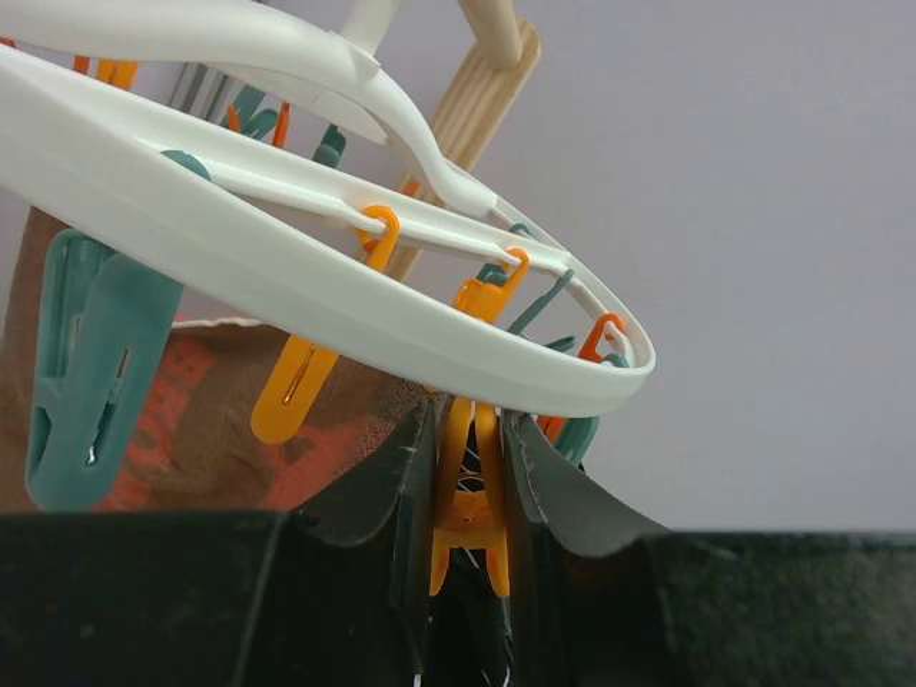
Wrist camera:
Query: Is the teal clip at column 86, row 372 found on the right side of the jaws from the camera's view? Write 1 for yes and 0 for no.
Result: 0
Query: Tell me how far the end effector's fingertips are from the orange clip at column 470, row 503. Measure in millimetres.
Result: Approx. 27 millimetres.
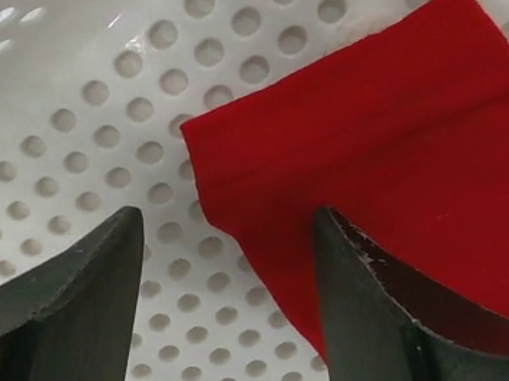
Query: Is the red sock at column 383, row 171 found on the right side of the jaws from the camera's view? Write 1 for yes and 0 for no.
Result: 1
